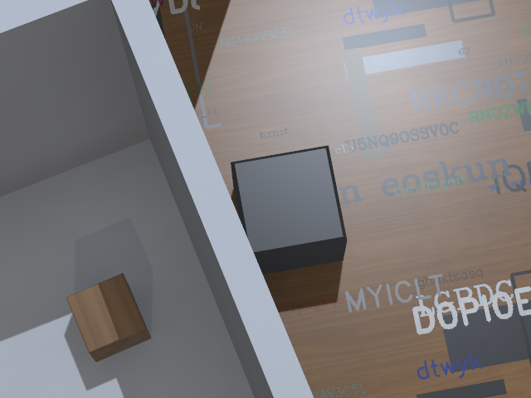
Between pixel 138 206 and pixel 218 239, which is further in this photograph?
pixel 138 206

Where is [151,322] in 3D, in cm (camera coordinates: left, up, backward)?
(4.9, -5.4, -64.0)

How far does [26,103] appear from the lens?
56.4cm

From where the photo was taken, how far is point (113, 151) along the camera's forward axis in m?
0.658

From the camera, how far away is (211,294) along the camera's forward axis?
0.643 m

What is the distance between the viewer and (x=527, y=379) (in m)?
0.636

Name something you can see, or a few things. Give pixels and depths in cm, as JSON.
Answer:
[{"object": "cube", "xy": [290, 209], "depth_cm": 61.3}]

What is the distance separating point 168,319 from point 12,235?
0.079m

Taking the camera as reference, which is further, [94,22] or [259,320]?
[94,22]

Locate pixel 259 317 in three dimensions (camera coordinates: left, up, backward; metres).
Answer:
(0.002, -0.038, -0.471)

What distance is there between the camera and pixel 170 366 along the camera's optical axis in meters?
0.635

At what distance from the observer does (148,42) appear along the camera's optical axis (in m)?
0.496

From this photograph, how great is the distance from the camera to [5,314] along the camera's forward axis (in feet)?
2.105

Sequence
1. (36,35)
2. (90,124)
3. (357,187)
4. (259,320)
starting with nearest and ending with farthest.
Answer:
1. (259,320)
2. (36,35)
3. (90,124)
4. (357,187)

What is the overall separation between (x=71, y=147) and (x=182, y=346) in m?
0.098

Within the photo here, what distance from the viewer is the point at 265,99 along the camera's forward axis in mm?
669

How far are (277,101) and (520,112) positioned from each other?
0.110 metres

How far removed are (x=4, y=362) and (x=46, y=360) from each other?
0.72 inches
